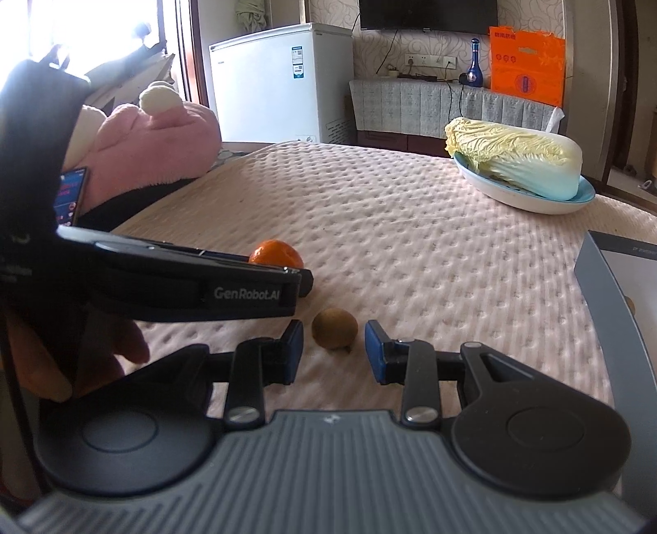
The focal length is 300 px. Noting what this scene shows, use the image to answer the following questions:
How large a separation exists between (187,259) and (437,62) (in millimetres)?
2123

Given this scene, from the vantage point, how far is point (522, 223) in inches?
11.03

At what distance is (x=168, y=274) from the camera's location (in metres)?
0.084

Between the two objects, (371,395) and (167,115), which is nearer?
(371,395)

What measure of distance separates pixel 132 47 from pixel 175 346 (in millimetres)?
1296

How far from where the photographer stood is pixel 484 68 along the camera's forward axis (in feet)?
4.746

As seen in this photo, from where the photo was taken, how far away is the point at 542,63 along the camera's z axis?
1.017 meters

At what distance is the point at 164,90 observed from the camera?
32.1 cm

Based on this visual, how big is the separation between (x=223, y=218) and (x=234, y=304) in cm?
23.1

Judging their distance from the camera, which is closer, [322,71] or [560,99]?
[560,99]

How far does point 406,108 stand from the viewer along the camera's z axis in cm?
156.1

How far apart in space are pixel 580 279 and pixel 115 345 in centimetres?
32.3

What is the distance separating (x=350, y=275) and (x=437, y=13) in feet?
6.562

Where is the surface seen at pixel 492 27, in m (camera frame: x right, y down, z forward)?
(0.792, -1.116, 1.050)

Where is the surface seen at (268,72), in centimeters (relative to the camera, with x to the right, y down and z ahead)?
(-38.4, -106.9, 157.0)

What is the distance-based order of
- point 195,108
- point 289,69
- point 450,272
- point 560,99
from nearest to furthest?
point 450,272 < point 195,108 < point 560,99 < point 289,69

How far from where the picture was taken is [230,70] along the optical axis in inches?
64.93

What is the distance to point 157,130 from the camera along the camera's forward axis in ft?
1.100

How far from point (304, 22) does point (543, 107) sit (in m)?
1.753

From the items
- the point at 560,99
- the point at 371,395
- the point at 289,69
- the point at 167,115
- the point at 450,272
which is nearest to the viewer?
the point at 371,395

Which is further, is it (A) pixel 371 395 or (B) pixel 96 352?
(A) pixel 371 395

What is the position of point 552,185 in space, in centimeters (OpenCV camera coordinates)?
(26.1, -7.9, 28.8)

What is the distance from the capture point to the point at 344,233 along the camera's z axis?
280mm
